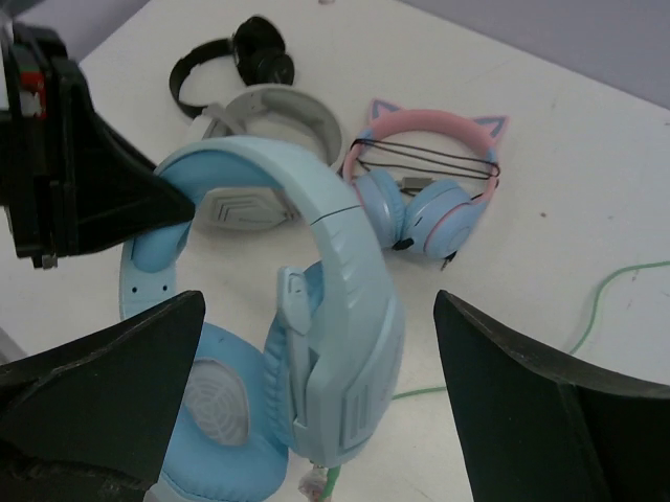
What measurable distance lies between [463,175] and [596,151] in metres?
0.169

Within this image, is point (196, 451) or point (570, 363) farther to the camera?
point (196, 451)

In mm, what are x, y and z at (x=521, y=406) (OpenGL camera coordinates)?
(38, -30, -83)

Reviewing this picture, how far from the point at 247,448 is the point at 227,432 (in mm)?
15

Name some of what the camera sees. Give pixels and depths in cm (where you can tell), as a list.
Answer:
- black headphones (239,56): 54.0 cm
- pink cat-ear headphones (429,157): 51.0 cm
- thin pale-green cable (600,288)

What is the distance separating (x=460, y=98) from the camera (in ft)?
1.785

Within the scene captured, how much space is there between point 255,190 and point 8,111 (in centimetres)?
26.1

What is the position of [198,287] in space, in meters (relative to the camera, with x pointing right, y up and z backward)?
(-0.161, -0.035, -0.482)

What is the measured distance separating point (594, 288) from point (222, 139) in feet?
1.357

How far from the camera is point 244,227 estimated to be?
464 mm

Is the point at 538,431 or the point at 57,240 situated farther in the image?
the point at 57,240

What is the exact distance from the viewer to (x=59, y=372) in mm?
77

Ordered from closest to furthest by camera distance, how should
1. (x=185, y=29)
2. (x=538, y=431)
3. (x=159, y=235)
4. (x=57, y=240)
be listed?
(x=538, y=431), (x=57, y=240), (x=159, y=235), (x=185, y=29)

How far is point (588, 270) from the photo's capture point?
1.453 ft

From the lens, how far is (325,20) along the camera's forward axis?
625 mm

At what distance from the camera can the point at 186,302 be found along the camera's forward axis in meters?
0.137

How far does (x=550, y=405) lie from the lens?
0.072 m

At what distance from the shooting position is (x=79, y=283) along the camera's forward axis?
1.639 ft
